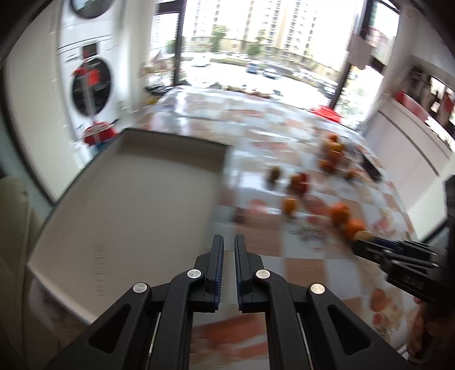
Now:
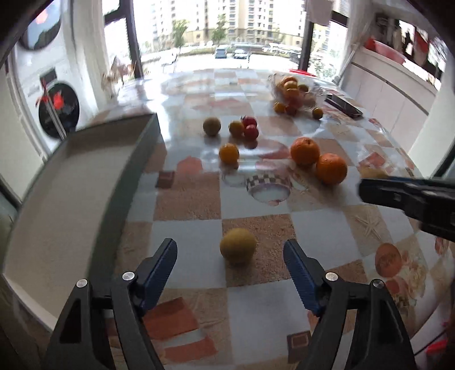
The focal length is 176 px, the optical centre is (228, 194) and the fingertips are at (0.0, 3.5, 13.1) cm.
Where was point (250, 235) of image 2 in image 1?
[300, 272]
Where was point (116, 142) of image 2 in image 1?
[178, 157]
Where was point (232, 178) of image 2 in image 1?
[289, 225]
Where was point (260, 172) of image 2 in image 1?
[308, 223]
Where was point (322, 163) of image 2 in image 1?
[352, 226]
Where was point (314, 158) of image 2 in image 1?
[346, 221]
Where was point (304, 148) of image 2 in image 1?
[341, 213]
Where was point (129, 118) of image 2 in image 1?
[203, 141]
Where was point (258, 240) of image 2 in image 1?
[305, 276]
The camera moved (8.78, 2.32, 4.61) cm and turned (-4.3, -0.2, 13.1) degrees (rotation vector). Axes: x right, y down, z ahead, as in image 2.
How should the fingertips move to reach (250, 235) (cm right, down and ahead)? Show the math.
Match in image 1: (300, 272)
Lens distortion: too large to triangulate
Depth ≈ 12.6 cm
Right of the camera = (x − centre x) × depth ÷ focal length = (250 − 228) × 12.6 ÷ 176 = 1.6 cm
Down from the camera = (y − centre y) × depth ÷ focal length = (235 − 194) × 12.6 ÷ 176 = 2.9 cm
Offset = (right, down, depth) − fingertips = (1.6, 2.9, 12.6) − (0.0, 3.5, 13.1) = (1.6, -0.6, -0.5) cm
Between the fingers? yes
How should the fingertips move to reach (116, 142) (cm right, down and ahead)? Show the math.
Match in image 1: (178, 157)
Lens distortion: too large to triangulate
Depth ≈ 23.2 cm
Right of the camera ≈ -18.2 cm
Down from the camera ≈ -8.5 cm
Offset = (right, down, depth) − fingertips = (-18.2, -8.5, 23.2) − (0.0, 3.5, 13.1) = (-18.2, -12.0, 10.1) cm
Between the fingers? no
